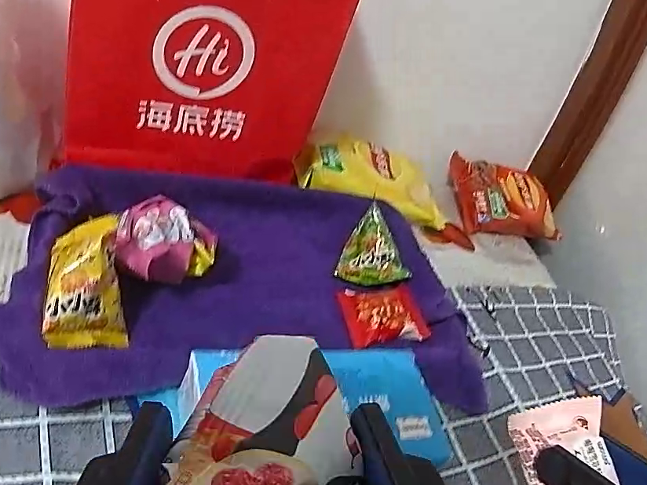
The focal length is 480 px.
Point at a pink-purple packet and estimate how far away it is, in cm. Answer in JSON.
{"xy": [158, 238], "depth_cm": 31.7}
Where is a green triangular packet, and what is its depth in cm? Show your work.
Location: (374, 249)
Edges: (335, 267), (394, 240)
Apparent size = sqrt((394 - 335)^2 + (267 - 240)^2) = 65 px
Physical size ≈ 6.0 cm
Distance = focal length * physical size / apparent size = 480 * 6.0 / 65 = 44.3 cm
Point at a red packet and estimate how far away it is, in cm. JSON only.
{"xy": [378, 316], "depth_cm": 39.0}
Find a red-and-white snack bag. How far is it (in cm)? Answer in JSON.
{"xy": [260, 454], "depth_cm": 9.1}
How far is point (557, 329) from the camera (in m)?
0.491
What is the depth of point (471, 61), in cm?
53.9
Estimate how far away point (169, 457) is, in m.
0.097
